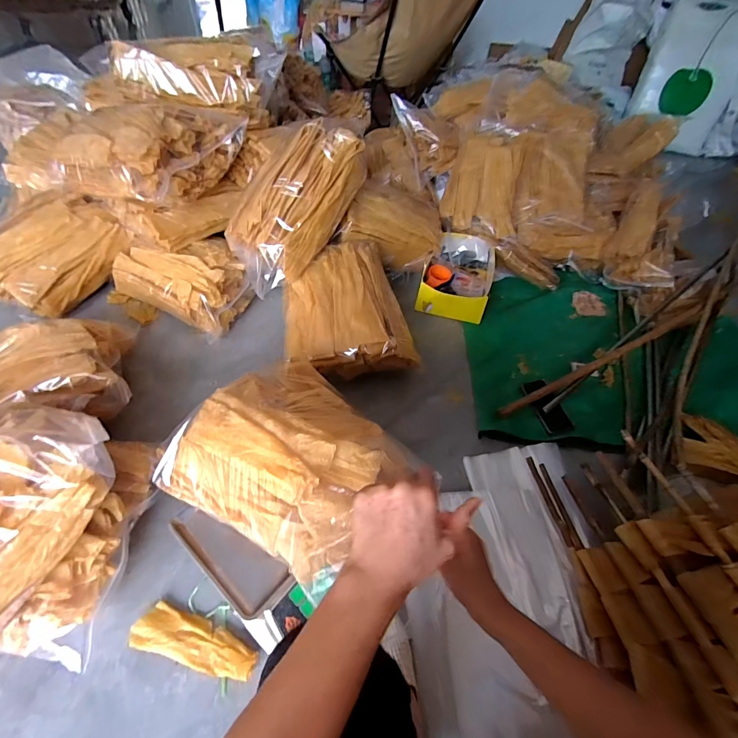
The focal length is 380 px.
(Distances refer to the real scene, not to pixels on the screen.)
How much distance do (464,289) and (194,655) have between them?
1157 mm

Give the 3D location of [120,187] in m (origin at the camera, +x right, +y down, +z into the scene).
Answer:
(-0.651, -0.476, 0.997)

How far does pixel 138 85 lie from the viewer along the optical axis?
3.383 ft

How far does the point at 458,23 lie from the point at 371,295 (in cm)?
129.3

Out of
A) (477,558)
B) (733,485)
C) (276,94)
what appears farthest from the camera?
(276,94)

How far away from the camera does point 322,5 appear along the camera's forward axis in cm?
198.6

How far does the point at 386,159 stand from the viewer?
1.425 meters

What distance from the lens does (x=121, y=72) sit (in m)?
1.001

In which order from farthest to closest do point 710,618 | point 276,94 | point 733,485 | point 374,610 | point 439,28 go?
point 439,28 → point 276,94 → point 733,485 → point 710,618 → point 374,610

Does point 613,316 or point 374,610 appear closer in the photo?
point 374,610

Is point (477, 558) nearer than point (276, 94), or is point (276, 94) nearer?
point (477, 558)

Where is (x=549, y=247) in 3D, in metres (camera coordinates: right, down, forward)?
(0.615, -0.413, 1.296)

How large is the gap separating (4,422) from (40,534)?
0.213m

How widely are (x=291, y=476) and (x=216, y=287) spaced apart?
747mm

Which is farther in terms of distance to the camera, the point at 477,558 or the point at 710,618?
the point at 710,618

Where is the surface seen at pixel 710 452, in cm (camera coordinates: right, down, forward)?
(79.1, 19.4, 88.3)

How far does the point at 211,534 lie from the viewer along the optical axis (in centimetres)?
69.8

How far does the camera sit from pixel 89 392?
81.5 cm

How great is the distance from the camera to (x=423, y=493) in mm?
329

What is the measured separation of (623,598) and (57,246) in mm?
1578

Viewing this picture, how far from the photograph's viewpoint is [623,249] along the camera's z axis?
4.161 feet

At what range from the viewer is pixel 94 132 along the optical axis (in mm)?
990

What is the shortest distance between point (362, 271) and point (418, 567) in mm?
853
